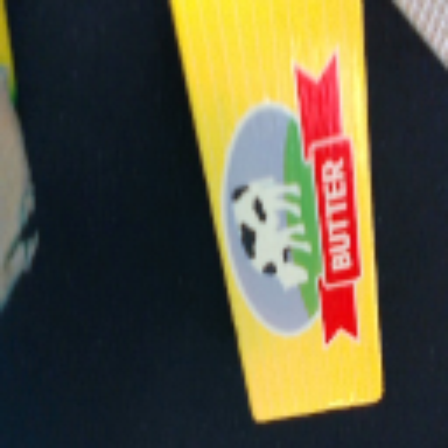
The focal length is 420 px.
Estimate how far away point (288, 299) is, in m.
0.101
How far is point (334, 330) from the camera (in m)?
0.105
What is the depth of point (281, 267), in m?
0.098
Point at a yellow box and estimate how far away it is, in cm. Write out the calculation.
Location: (278, 89)
Edge pixels: (215, 210), (369, 202)
Apparent size = √((369 - 215)² + (210 - 202)²) = 154 px
Actual size ≈ 3.3 cm
Distance = focal length × actual size / apparent size = 420 × 3.3 / 154 = 9.0 cm
